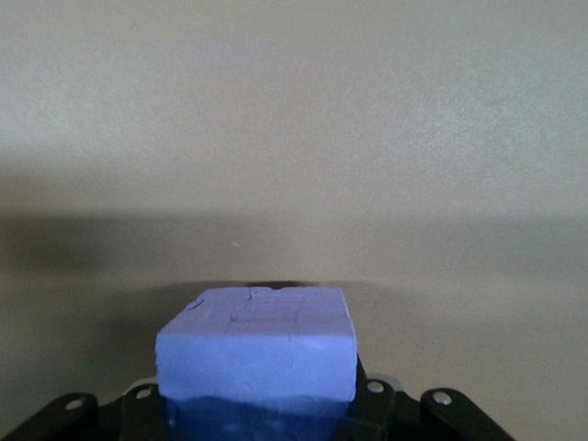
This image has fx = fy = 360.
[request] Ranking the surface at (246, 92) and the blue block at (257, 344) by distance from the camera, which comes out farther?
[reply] The surface at (246, 92) is the farther one.
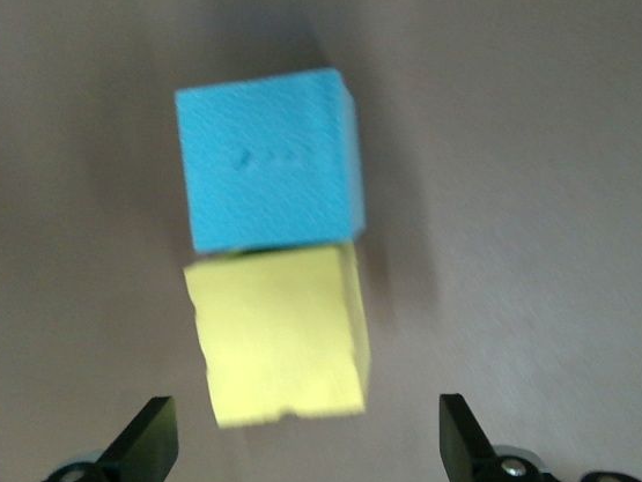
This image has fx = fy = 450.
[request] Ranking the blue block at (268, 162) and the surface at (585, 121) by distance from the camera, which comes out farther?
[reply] The surface at (585, 121) is the farther one.
